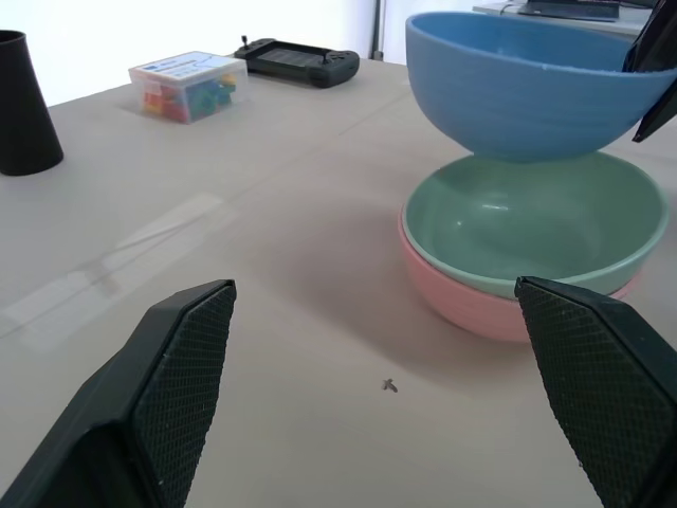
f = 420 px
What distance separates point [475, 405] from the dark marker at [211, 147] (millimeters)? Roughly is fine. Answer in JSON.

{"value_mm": null}

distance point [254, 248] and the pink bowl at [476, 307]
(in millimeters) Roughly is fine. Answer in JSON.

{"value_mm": 185}

